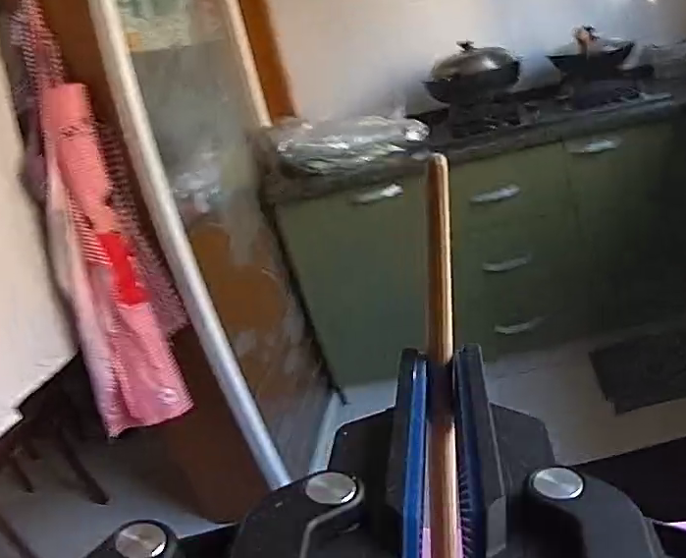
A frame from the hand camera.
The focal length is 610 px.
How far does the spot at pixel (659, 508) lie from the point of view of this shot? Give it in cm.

around 122.0 cm

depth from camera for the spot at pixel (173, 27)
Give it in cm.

around 142.5 cm

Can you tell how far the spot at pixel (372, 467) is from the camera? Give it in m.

around 0.093 m

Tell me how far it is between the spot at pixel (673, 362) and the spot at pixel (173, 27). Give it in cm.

around 173.7 cm

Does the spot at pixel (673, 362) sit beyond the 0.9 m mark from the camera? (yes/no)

yes

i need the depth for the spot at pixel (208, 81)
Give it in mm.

around 1598 mm

